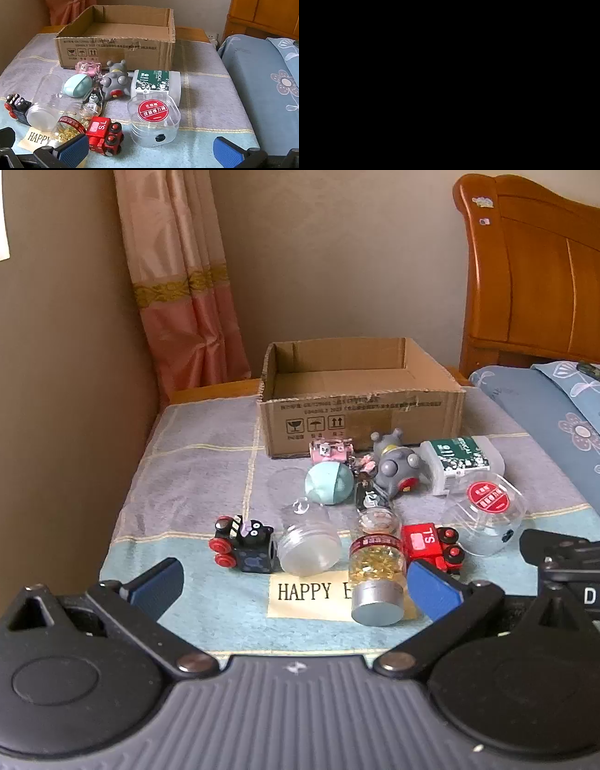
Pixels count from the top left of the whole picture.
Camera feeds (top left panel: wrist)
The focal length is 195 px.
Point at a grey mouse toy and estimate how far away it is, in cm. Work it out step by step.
Position in the image: (117, 82)
Edges: (100, 82), (131, 78)
Span in pixels = √((131 - 100)² + (82 - 78)²) = 31 px
True span ≈ 5.7 cm
Depth = focal length · true span / span in pixels = 195 · 5.7 / 31 = 35.9 cm
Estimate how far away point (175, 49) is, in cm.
50.1
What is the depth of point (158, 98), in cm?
30.4
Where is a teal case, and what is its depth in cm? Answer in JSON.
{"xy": [78, 85], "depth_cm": 34.2}
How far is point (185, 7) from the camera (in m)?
1.010
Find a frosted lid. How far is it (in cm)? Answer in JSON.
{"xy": [45, 105], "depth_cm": 27.3}
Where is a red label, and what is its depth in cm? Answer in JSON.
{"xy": [153, 110], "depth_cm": 28.2}
